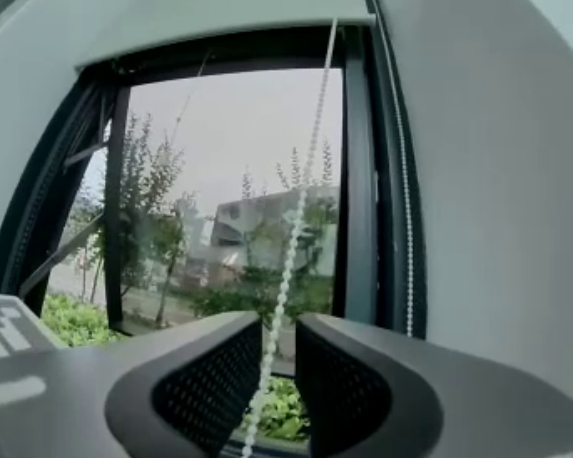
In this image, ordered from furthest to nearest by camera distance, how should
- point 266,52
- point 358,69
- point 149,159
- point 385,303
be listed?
point 149,159, point 266,52, point 358,69, point 385,303

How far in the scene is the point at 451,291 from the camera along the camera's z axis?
0.192 m

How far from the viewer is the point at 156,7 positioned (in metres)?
0.475

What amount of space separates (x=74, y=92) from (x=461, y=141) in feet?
2.591

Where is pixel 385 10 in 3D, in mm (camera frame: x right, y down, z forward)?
(193, -411, 360)

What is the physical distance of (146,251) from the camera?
0.634 meters

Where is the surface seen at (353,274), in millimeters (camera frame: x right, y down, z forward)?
(79, 55, 296)

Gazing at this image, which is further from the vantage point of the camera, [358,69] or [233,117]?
[233,117]

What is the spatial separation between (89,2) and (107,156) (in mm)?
444

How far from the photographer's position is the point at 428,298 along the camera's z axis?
23.9 cm

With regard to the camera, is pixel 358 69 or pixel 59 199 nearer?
pixel 358 69

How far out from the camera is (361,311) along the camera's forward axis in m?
0.282

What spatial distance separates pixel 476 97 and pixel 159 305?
75.9 cm

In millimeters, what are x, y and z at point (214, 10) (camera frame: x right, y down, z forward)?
(-159, -474, 421)

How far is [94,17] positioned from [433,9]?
0.812 m

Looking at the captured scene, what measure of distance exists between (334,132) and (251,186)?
224mm

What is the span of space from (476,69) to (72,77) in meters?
0.799

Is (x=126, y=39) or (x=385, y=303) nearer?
(x=385, y=303)

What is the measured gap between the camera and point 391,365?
67mm

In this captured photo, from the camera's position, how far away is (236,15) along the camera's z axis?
1.323 ft

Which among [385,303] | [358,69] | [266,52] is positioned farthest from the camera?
[266,52]

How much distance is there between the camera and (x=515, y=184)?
11.3cm

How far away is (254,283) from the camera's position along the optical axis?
1.933ft
